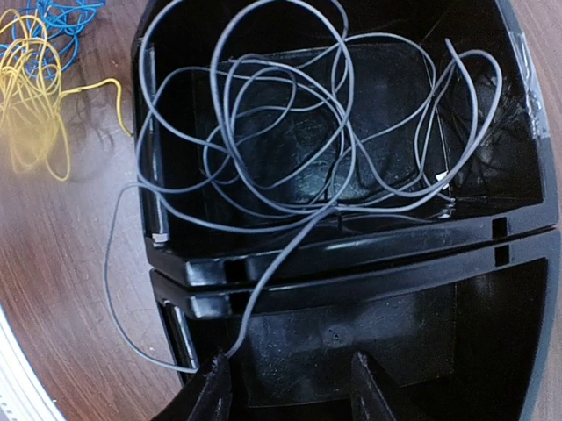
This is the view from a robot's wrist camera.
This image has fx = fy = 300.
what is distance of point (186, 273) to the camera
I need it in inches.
3.5 inches.
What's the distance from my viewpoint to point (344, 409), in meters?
Point (344, 409) sits about 0.156 meters away.
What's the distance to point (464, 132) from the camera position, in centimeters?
Somewhere near 13.3 centimeters.
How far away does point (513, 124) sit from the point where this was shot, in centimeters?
Looks like 9.1 centimeters.
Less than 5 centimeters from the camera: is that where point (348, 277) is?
nope
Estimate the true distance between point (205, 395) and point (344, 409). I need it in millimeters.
The distance is about 130 millimeters.
